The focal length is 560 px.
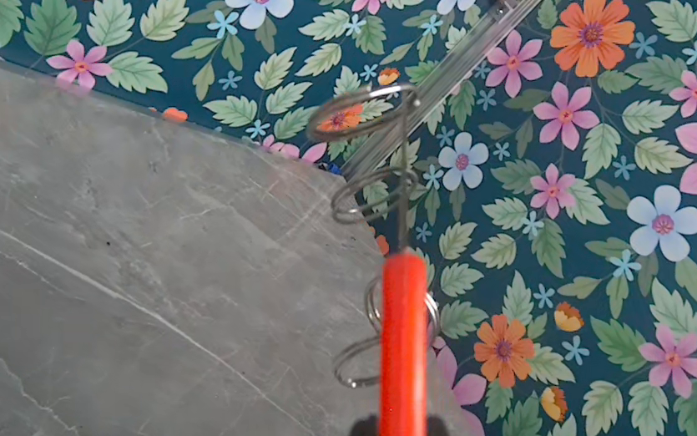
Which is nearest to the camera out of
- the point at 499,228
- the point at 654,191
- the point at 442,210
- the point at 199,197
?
the point at 199,197

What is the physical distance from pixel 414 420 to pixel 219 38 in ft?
2.186

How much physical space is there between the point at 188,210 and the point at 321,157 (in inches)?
13.70

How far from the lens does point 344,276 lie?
756 mm

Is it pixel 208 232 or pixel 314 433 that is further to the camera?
pixel 208 232

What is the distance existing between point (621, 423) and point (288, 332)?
16.58 inches

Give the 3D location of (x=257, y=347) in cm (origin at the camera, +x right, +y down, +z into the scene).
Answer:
(-8.3, 11.0, 56.8)

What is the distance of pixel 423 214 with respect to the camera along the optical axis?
0.908m

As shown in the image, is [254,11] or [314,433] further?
[254,11]

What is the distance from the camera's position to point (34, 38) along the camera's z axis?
0.583m

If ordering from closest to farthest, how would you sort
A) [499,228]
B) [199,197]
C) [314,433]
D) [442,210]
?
[314,433] → [199,197] → [499,228] → [442,210]

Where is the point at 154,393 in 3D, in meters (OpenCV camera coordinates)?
(-0.144, 0.120, 0.466)

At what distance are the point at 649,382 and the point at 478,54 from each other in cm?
49.2

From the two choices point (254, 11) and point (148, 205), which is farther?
point (254, 11)

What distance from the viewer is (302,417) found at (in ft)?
1.821

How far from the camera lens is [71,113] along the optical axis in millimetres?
586

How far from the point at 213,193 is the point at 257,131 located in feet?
0.597

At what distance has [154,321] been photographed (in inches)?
19.82

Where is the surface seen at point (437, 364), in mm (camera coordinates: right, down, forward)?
(135, 197, 858)

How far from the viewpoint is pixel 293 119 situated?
2.745 feet

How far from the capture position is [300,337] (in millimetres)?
623

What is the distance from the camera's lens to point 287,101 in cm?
80.6

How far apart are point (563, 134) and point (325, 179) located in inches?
14.50
